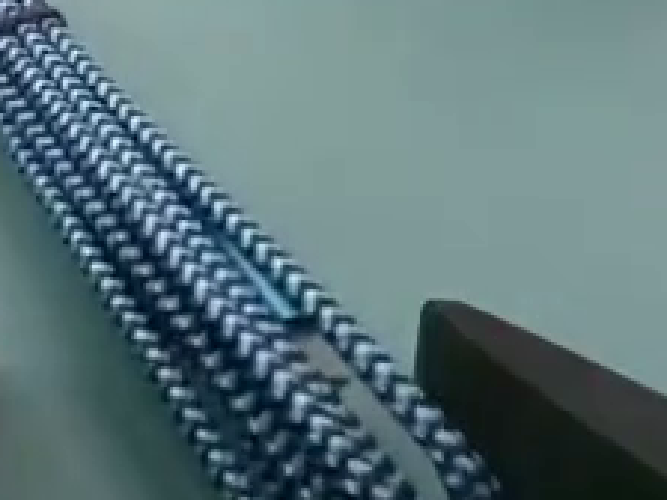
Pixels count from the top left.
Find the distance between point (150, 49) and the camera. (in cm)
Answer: about 14.9 centimetres
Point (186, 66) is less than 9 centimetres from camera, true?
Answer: no
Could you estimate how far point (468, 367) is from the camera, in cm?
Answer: about 10.0 centimetres
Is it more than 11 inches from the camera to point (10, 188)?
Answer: no
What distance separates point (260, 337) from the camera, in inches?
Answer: about 4.1 inches
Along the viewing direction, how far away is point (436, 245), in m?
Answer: about 0.140 metres
